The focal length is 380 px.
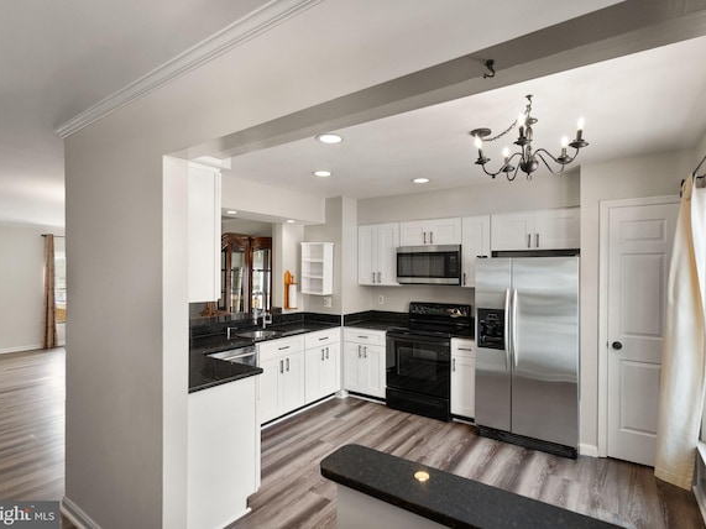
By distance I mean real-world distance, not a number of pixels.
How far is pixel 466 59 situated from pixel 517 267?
2719mm

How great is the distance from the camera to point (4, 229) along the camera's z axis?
23.7ft

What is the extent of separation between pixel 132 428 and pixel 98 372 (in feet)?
1.57

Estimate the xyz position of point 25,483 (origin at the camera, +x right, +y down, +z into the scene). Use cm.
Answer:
(-237, 159, 287)

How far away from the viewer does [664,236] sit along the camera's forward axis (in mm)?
2825

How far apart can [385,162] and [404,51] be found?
2.17 meters

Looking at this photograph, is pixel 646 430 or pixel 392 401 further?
pixel 392 401

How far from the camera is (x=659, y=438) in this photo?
2518 mm

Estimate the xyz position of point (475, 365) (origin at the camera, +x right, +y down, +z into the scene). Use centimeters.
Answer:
(119, 97, 364)

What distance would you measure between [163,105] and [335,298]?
10.5 ft

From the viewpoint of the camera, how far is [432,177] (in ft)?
12.1

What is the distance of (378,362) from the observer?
4389 mm

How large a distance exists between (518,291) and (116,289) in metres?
3.01

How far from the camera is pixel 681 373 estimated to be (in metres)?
2.34

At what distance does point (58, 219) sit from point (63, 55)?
626 centimetres

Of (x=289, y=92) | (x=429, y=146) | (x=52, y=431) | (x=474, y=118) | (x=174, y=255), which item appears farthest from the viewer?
(x=52, y=431)

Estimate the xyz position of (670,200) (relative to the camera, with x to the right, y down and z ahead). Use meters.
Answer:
(2.43, -0.49, 2.81)

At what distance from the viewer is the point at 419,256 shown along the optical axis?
434 cm

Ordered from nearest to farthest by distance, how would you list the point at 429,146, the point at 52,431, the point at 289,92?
the point at 289,92 < the point at 429,146 < the point at 52,431

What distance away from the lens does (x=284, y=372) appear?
3981 millimetres

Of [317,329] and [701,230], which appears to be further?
[317,329]

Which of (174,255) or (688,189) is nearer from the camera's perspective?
(174,255)

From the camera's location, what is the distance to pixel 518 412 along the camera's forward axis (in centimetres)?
336
